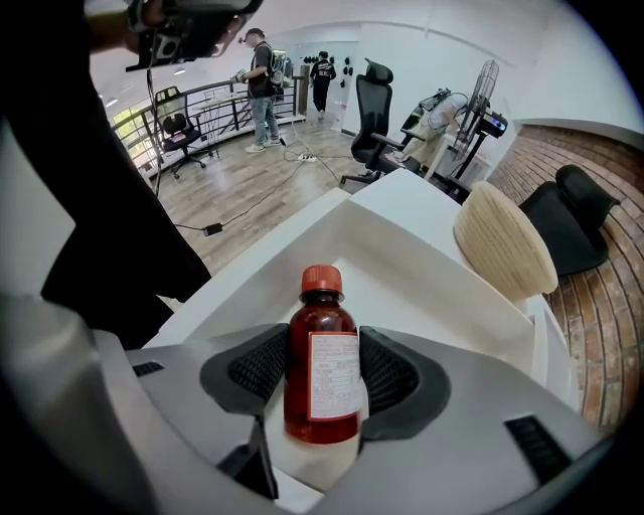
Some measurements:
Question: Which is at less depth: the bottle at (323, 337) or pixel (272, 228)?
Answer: the bottle at (323, 337)

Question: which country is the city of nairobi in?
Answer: kenya

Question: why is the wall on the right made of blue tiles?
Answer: it isn't blue tile, the surface on the right has a reddish-brown brick pattern.

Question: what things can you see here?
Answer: a bottle held between gripper fingers, a white drawer, a woven basket, office chairs, a few people and a railing.

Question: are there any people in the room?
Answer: yes, there are a few

